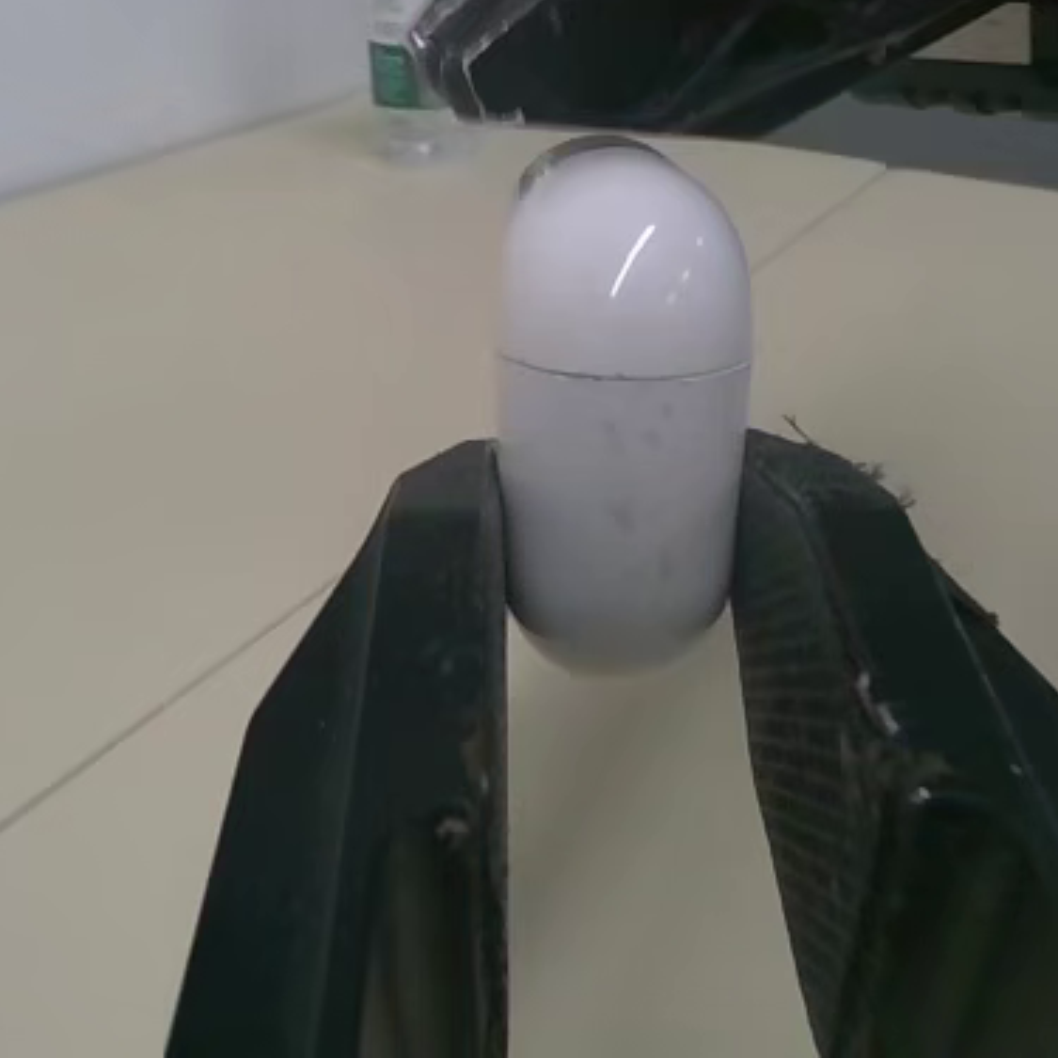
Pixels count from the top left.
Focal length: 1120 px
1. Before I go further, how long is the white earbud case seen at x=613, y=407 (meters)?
0.042 meters
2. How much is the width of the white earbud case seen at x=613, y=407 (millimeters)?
19 millimeters
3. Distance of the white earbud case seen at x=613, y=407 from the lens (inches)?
3.2 inches
